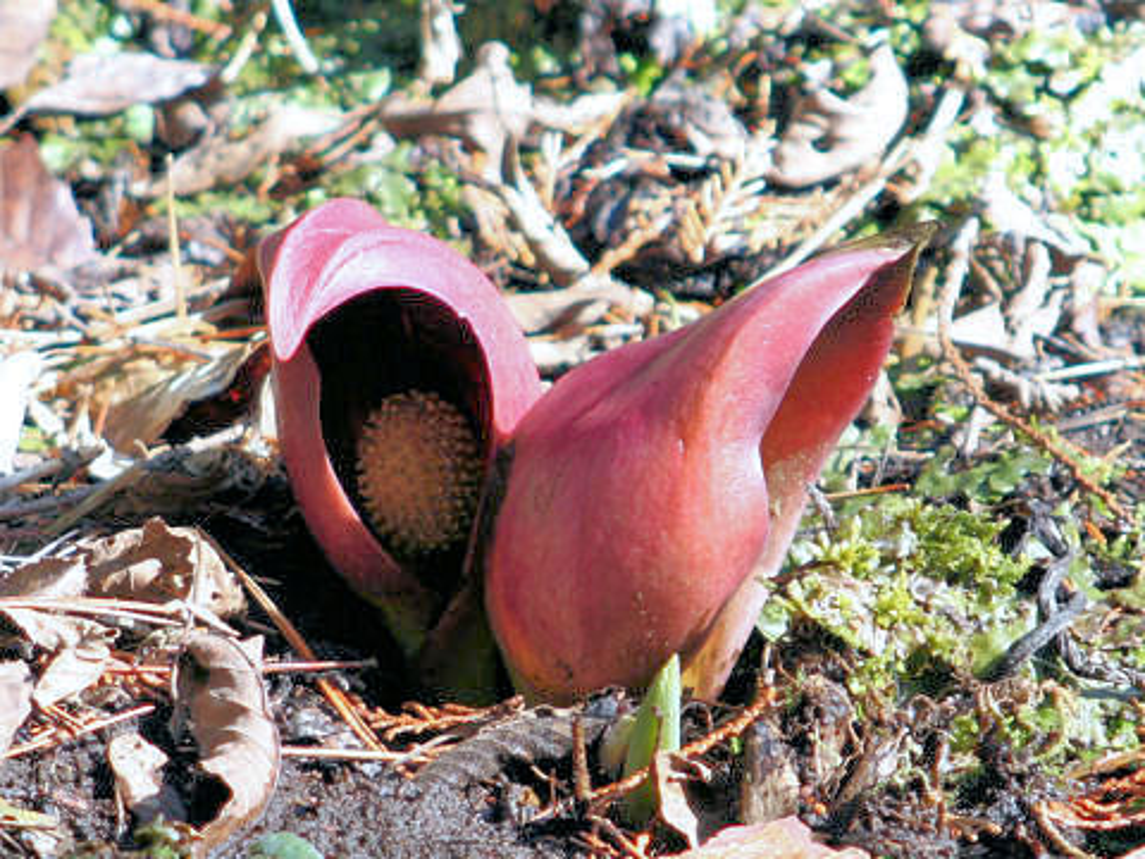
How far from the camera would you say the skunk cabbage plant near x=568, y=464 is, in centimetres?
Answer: 38.5 centimetres
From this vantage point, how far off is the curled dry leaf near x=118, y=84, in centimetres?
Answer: 69.4 centimetres
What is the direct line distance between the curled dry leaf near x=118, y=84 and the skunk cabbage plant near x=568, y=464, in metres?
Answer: 0.373 metres
